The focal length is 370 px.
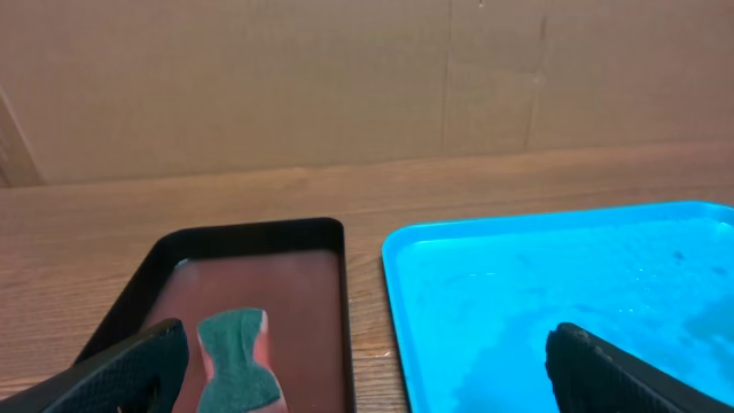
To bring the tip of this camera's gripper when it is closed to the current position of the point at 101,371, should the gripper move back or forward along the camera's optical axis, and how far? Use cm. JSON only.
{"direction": "back", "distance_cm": 3.0}

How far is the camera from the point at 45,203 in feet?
1.775

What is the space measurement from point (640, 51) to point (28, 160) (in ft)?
3.197

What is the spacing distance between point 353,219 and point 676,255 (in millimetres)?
343

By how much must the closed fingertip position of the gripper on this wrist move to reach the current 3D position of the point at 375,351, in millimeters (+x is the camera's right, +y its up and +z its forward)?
(6, -79, 195)

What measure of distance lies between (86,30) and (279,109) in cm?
27.4

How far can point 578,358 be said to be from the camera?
83 millimetres

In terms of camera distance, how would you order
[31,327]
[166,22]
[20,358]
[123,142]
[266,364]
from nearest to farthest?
1. [266,364]
2. [20,358]
3. [31,327]
4. [166,22]
5. [123,142]

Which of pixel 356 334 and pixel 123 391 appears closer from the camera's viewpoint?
pixel 123 391

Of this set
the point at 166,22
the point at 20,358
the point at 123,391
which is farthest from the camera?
the point at 166,22

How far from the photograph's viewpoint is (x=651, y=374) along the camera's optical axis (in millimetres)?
67

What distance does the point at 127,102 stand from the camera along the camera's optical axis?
1.815 feet

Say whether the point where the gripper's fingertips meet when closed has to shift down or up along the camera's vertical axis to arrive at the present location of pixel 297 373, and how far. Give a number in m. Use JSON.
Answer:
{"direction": "down", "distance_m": 0.088}

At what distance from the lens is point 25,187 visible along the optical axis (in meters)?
0.595

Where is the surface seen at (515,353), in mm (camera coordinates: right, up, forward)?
(111, -111, 282)

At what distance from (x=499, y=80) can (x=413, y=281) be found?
383 mm

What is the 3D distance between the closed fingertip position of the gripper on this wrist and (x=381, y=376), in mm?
198

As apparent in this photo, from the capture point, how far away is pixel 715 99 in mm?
616

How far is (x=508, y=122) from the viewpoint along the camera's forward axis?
0.610 meters

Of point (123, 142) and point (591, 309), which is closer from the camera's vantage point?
point (591, 309)

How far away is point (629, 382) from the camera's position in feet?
0.222

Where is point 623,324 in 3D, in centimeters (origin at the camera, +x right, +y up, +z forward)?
(20.7, -9.5, 30.1)

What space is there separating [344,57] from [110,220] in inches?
15.38

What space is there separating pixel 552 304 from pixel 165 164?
58.6 centimetres

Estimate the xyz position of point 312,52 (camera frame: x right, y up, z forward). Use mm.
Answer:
(-83, 225, 539)

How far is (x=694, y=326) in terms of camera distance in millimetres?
295

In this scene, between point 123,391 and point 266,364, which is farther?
point 266,364
